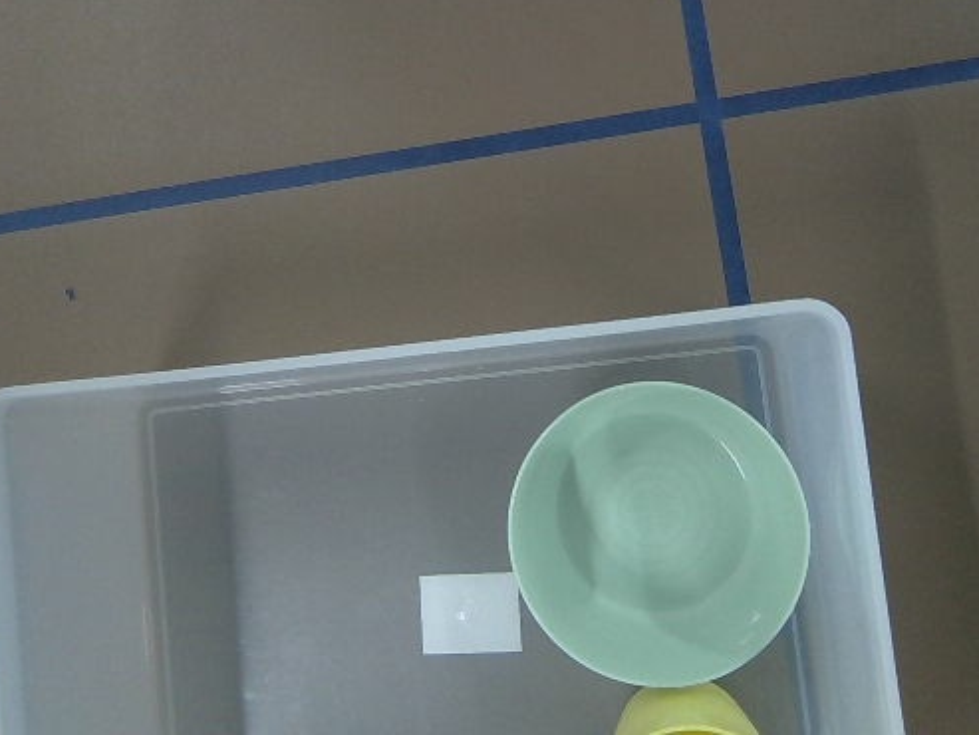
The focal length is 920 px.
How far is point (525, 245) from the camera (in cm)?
43.2
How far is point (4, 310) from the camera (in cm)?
45.4
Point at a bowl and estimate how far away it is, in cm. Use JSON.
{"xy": [656, 505], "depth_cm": 41.2}
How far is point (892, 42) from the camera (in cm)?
42.2
